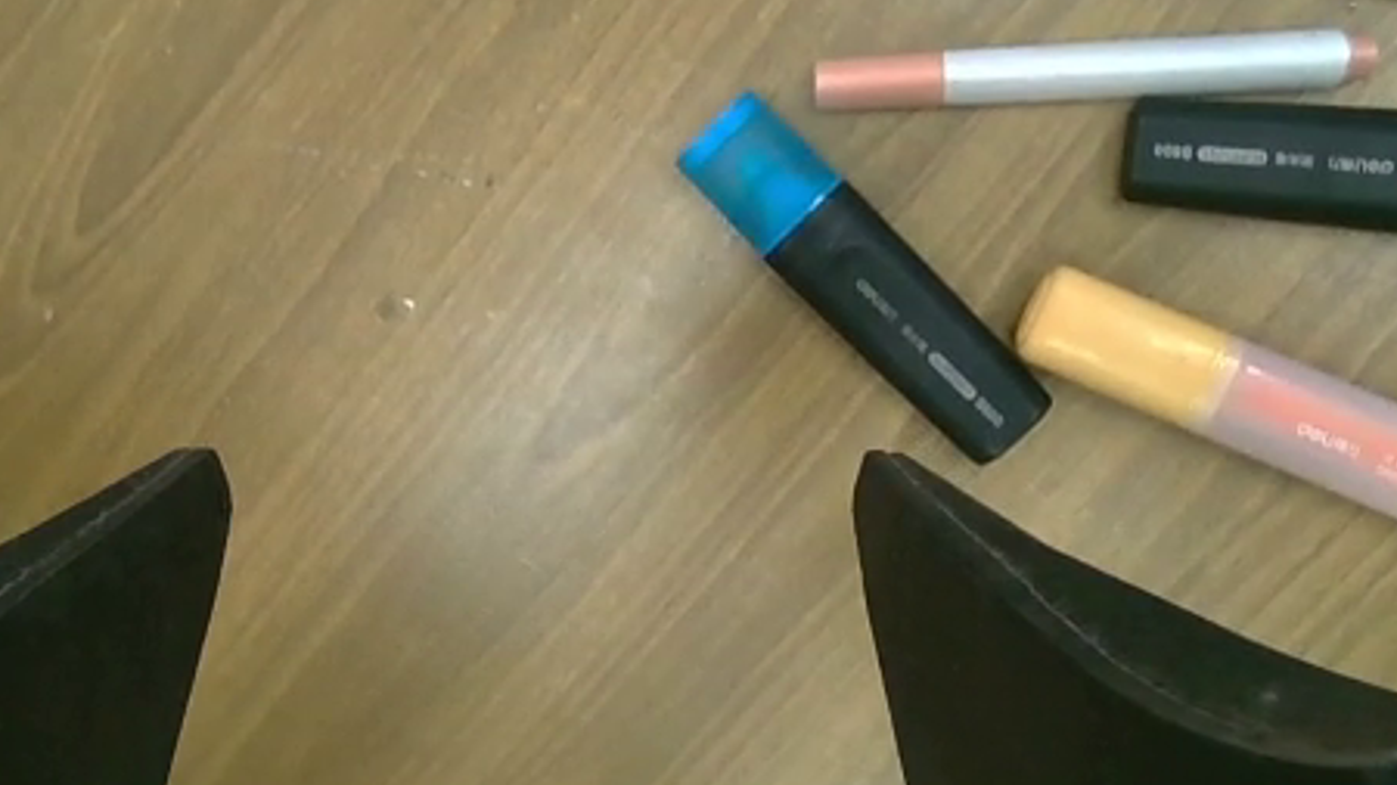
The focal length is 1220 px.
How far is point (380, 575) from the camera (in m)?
0.339
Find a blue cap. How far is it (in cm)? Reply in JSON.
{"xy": [749, 162], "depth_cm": 29.1}
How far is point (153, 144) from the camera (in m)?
0.344
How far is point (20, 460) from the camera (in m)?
0.364
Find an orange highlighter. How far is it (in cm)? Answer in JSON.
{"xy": [1190, 373], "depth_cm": 27.1}
